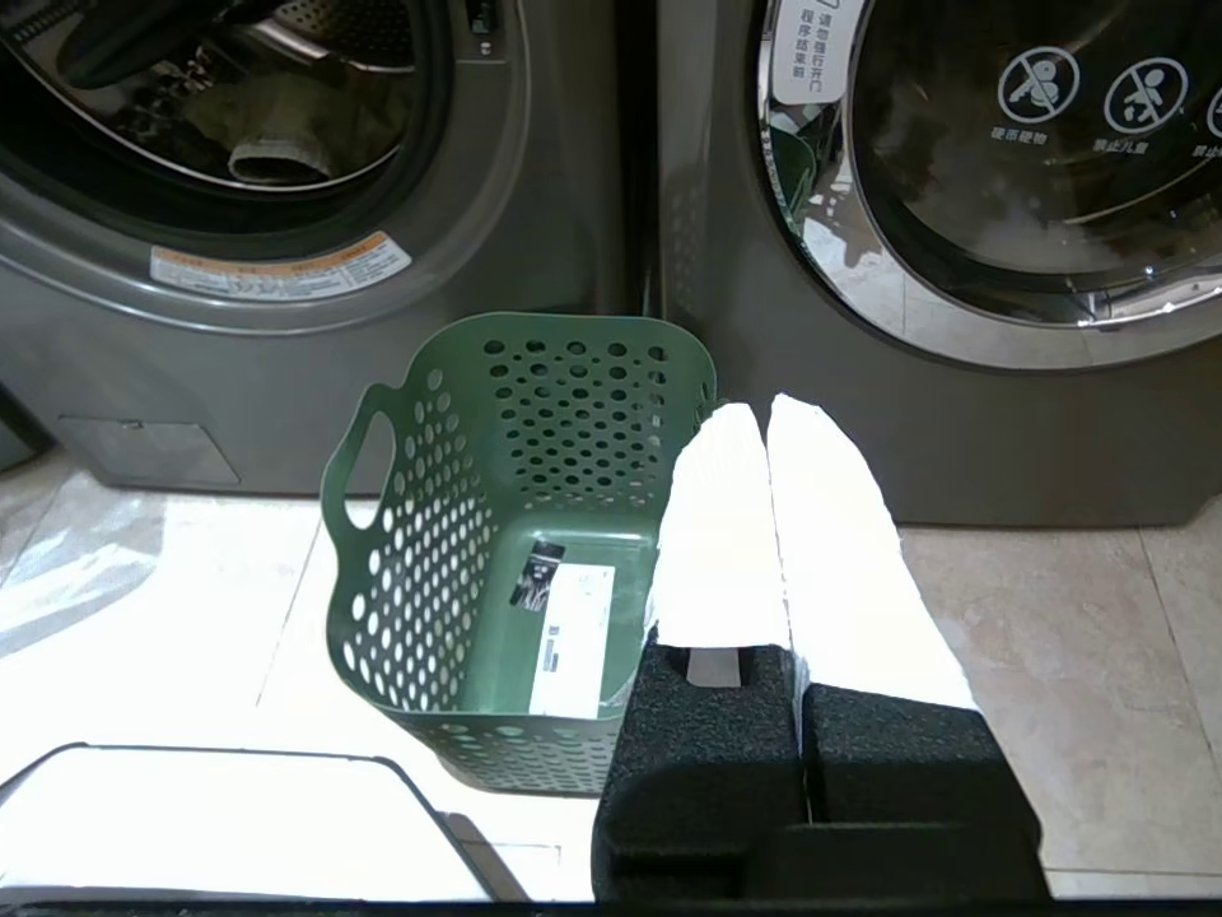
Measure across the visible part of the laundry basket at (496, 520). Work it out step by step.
Actual size ~ 39.8 cm
Edges: (429, 745), (559, 315)
Size in pixels = sqrt((559 - 429)**2 + (745 - 315)**2) = 449 px
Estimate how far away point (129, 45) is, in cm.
89.7
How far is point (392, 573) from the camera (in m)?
0.696
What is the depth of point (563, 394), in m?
0.851
